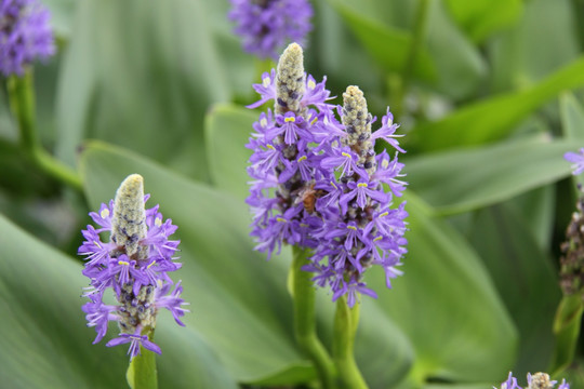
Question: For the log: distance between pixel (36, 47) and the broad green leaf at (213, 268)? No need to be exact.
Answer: about 16 centimetres

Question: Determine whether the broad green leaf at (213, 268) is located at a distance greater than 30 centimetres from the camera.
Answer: yep

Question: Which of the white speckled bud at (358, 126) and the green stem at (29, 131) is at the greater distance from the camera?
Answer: the green stem

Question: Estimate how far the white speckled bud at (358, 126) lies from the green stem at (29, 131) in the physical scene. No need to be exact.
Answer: about 29 centimetres

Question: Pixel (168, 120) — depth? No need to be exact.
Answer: about 62 centimetres

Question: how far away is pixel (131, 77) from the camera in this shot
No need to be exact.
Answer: about 62 centimetres

